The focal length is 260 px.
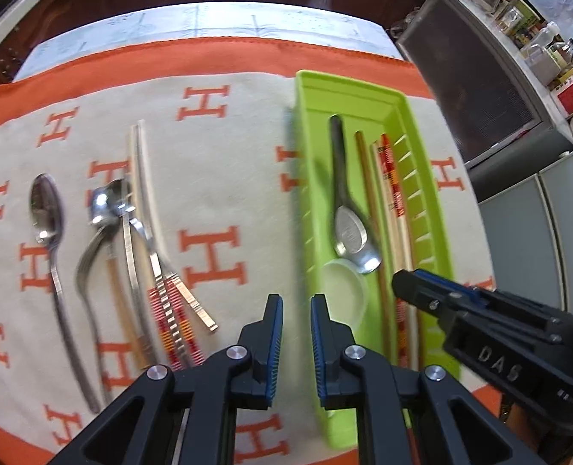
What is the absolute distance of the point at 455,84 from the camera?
53.1 centimetres

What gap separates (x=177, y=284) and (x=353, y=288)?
0.419 feet

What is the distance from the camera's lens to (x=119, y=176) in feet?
0.604

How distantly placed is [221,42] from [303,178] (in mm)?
213

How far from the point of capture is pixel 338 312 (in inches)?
7.25

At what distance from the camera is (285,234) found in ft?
0.658

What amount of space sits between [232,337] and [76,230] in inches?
6.04

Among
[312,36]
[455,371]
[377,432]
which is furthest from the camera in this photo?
[312,36]

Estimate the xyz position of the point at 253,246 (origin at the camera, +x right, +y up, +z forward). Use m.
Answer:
(-0.024, -0.010, 0.193)

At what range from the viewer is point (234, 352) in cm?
7.6

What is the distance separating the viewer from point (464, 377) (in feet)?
0.628

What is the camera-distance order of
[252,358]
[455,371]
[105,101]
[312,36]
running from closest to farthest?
[252,358], [455,371], [105,101], [312,36]

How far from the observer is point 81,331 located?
0.146 metres

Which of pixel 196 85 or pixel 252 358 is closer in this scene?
pixel 252 358

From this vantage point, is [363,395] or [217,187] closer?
[363,395]

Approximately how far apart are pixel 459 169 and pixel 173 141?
0.309 meters

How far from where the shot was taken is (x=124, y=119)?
0.648 feet

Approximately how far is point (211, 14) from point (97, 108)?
22.1 centimetres

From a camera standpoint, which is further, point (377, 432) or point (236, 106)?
point (236, 106)

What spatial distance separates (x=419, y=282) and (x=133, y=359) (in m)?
0.203

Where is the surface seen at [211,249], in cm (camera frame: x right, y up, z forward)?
(-5.5, -1.2, 18.6)

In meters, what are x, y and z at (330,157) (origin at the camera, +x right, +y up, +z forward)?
(0.039, 0.068, 0.227)

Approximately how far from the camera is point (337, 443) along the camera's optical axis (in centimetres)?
12.7
